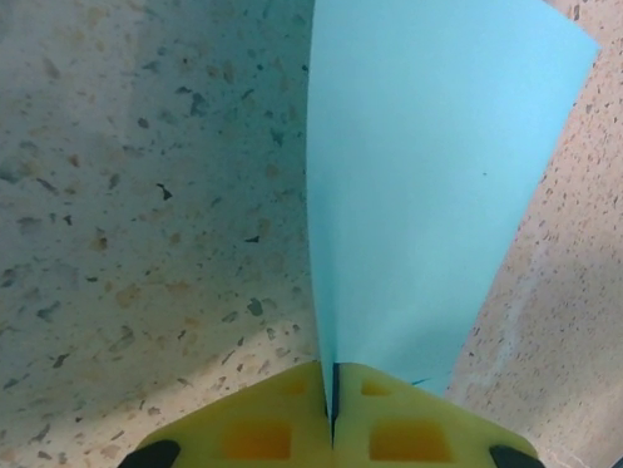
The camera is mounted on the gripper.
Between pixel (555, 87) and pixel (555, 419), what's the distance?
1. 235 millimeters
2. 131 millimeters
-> 1.
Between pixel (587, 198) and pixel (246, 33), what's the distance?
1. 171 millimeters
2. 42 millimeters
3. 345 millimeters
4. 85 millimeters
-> 1.
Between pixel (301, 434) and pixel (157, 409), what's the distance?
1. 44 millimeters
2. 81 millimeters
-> 1.
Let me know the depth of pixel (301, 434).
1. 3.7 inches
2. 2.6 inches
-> 2.
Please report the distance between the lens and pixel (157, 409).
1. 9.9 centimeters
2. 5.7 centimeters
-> 1.
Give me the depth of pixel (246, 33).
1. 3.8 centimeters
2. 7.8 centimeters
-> 2.
